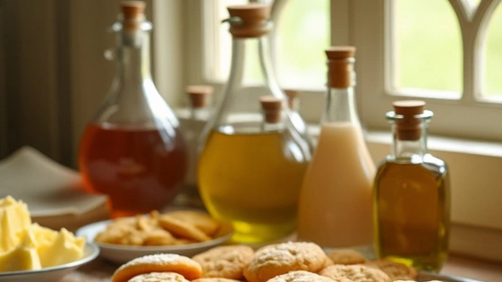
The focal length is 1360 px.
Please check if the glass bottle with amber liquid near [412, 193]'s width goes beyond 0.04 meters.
yes

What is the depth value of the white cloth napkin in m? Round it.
It's 1.8 meters away.

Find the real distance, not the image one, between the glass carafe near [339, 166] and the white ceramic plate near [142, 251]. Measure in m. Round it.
It's about 0.2 meters.

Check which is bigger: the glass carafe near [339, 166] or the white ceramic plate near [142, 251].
It'd be the glass carafe.

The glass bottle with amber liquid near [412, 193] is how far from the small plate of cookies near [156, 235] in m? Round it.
That's roughly 0.3 meters.

